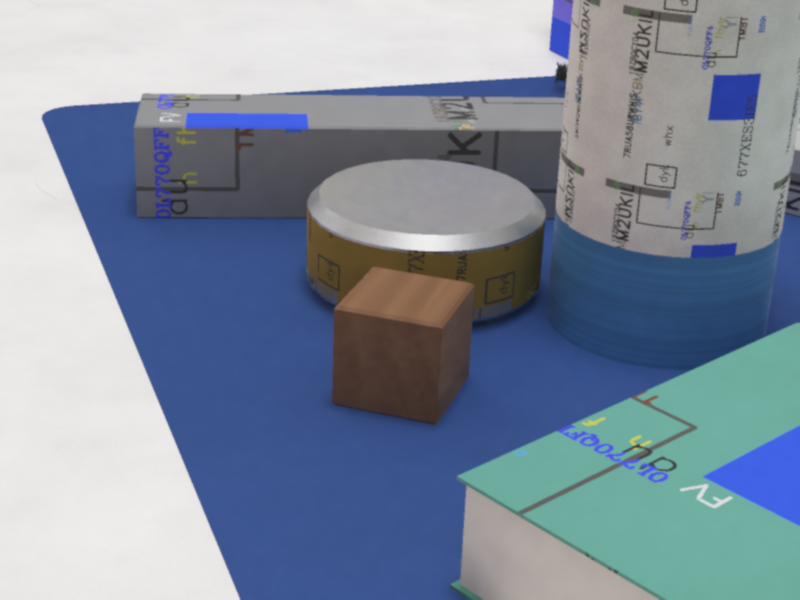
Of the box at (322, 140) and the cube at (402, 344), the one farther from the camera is the box.
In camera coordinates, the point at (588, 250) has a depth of 49 centimetres.
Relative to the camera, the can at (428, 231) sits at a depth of 50 centimetres.
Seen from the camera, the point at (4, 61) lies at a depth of 79 centimetres.
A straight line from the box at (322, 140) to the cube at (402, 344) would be 17 centimetres long.
